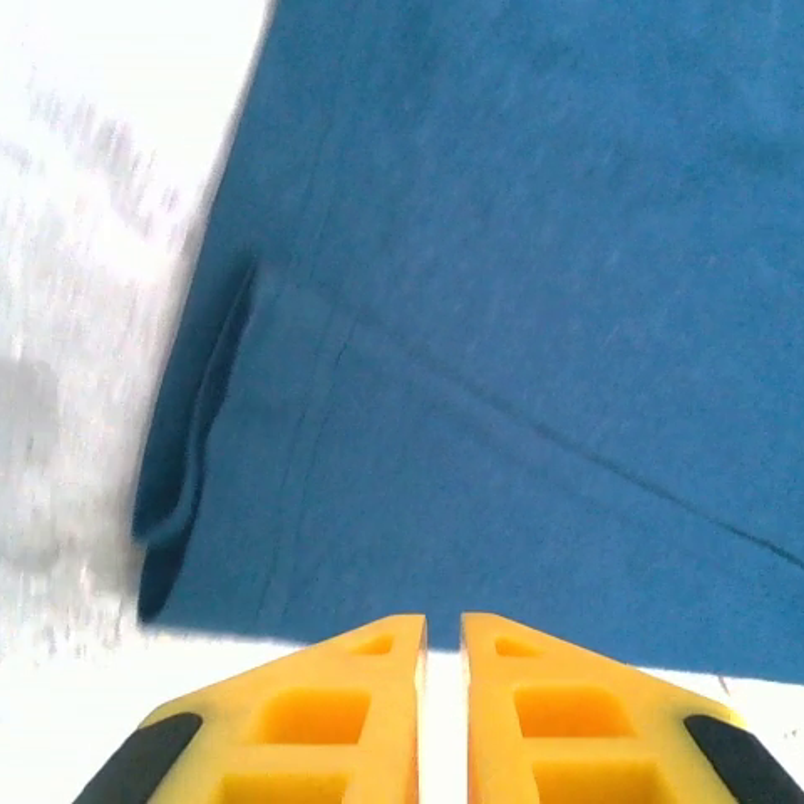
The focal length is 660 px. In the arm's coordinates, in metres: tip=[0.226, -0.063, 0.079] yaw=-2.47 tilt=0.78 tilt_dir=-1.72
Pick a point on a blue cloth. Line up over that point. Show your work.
Blue cloth: pixel (568, 339)
Spot straight below the gripper: (269, 572)
Gap right in the image ≈ 0.096 m
Gap up in the image ≈ 0.062 m
Image right, in the arm's axes = (cos(yaw), sin(yaw)) = (cos(-2.47), sin(-2.47)) = (-0.783, -0.622)
Image up, in the arm's axes = (-sin(yaw), cos(yaw)) = (0.622, -0.783)
Move = gap right * image right + gap up * image up = 0.096 * (-0.783, -0.622) + 0.062 * (0.622, -0.783) = (-0.037, -0.108) m
New position = tip + move = (0.226, -0.063) + (-0.037, -0.108) = (0.189, -0.171) m
Distance to move = sqrt((-0.037)^2 + (-0.108)^2) = 0.114 m
Already lined up (within 0.02 m)? 0.114 >= 0.02, so no
